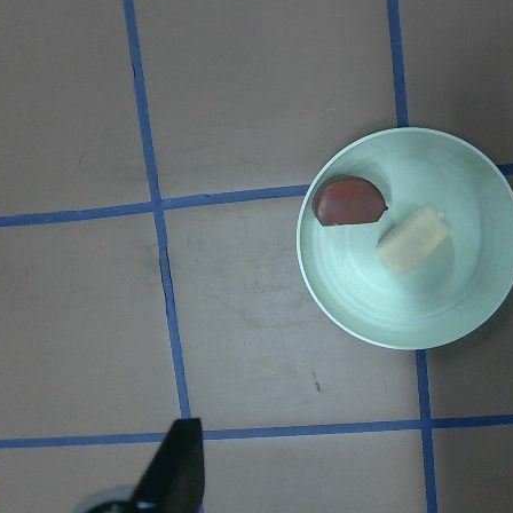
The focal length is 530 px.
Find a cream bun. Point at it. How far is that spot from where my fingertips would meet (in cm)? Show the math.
Where the fingertips would meet: pixel (361, 430), depth ≈ 16.0 cm
Cream bun: pixel (413, 239), depth ≈ 47.7 cm
Forward = object depth - fingertip depth = 47.7 - 16.0 = 31.7 cm
Right of the fingertips ≈ 7.2 cm
Down from the fingertips ≈ -5.8 cm
Total distance = √(forward² + right² + down²) = √(31.7² + 7.2² + (-5.8)²) = 33.0 cm
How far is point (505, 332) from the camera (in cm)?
50.0
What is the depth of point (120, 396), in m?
0.545
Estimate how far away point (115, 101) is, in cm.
50.4
